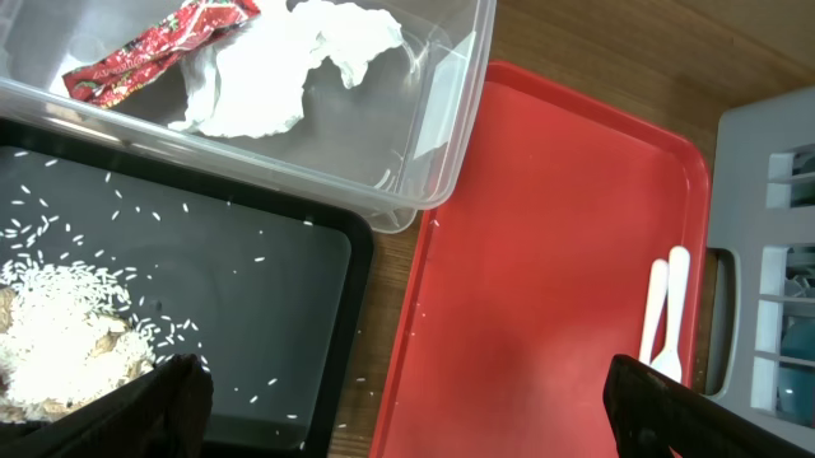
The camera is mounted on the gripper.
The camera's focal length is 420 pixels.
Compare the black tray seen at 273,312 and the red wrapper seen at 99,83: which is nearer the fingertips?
The black tray.
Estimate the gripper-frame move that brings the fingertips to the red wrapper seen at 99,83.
Left by 7.8 inches; up by 1.6 inches; forward by 8.2 inches.
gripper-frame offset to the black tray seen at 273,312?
Left by 3.9 inches; down by 4.5 inches; forward by 6.9 inches.
